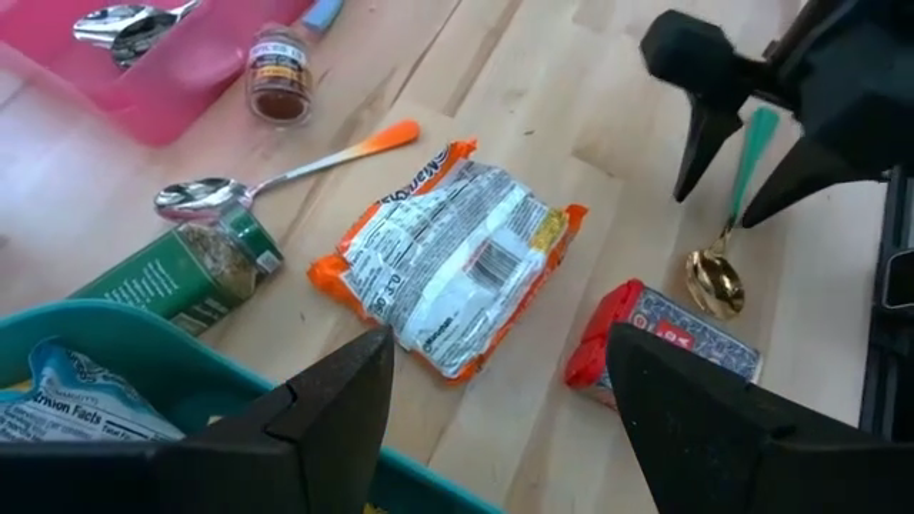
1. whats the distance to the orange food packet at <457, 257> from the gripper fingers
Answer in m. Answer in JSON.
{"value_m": 0.149}
